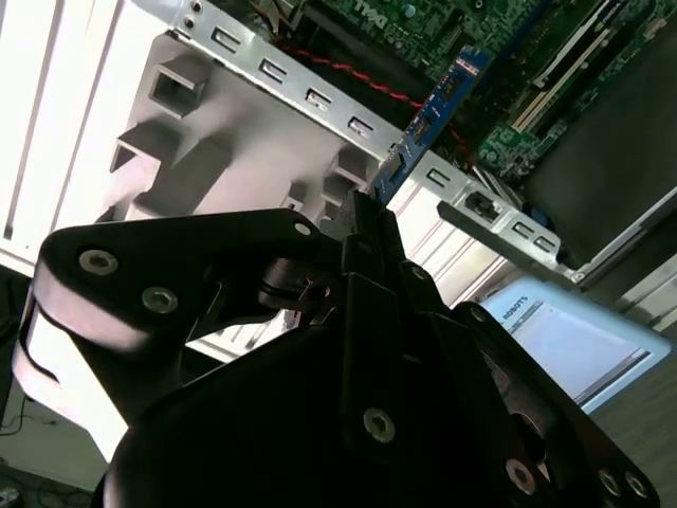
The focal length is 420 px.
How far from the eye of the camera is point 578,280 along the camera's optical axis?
233mm

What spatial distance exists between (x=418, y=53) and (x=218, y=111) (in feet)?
0.547

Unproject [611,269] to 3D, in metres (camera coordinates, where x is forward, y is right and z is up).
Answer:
(0.224, 0.148, -0.010)

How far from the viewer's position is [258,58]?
174 millimetres

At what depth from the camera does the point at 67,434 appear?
183.9cm

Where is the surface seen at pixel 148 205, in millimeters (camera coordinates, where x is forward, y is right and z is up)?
(244, -110, 26)

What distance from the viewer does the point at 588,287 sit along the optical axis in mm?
230

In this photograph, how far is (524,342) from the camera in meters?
0.434

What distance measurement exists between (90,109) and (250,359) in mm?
370

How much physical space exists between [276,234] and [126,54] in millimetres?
311

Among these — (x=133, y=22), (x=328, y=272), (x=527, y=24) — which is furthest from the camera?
(x=133, y=22)

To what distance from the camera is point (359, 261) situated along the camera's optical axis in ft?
0.373

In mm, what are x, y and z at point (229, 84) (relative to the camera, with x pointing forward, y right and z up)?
(337, -87, 134)

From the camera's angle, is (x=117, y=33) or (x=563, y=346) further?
(x=563, y=346)

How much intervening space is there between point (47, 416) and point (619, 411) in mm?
2571

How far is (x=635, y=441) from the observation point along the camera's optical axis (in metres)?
2.050

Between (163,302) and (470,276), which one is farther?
(470,276)

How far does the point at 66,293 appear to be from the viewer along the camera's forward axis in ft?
0.232

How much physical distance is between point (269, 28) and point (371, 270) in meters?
0.245

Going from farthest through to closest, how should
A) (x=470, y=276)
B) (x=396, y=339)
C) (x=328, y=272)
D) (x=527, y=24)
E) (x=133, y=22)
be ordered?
1. (x=470, y=276)
2. (x=133, y=22)
3. (x=527, y=24)
4. (x=328, y=272)
5. (x=396, y=339)

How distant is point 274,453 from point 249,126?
32.8 centimetres

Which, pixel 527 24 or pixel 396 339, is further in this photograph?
pixel 527 24

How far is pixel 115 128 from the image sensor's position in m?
0.364
